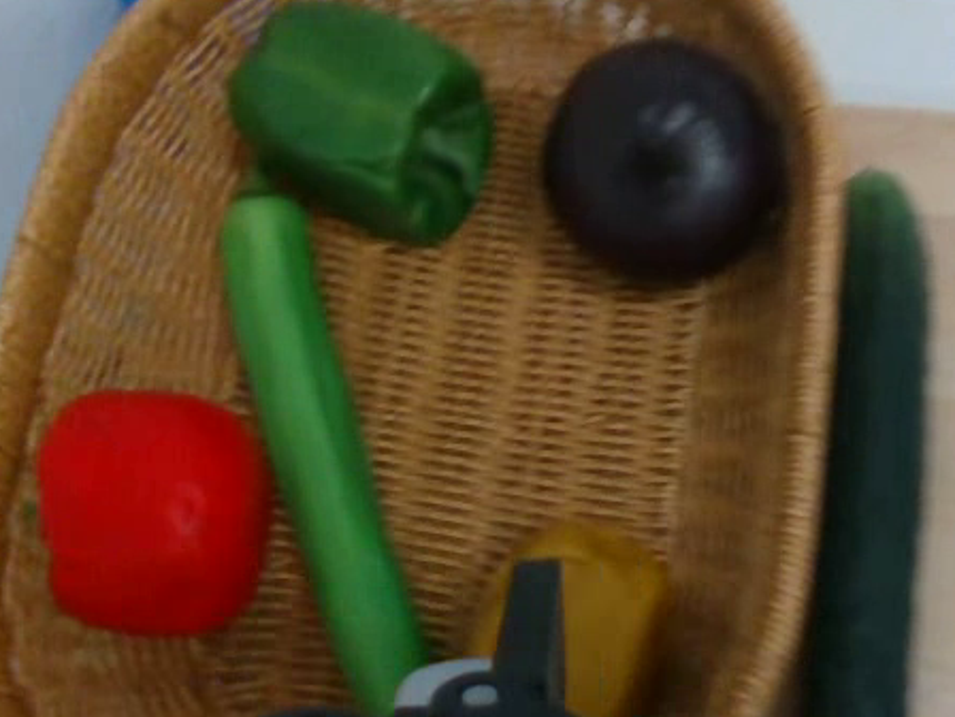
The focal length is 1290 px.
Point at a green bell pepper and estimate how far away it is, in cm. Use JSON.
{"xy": [365, 114], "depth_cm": 43.9}
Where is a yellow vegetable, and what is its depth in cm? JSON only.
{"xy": [612, 575], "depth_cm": 38.8}
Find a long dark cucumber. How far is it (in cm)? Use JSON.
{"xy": [872, 511], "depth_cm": 40.7}
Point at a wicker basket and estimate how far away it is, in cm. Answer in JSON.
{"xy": [531, 391], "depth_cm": 46.3}
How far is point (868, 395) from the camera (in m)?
0.419
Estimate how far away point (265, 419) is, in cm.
43.9
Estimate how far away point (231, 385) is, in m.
0.472
